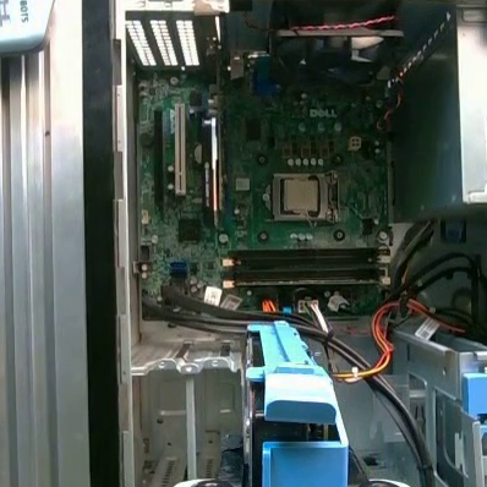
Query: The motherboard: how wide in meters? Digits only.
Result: 0.243
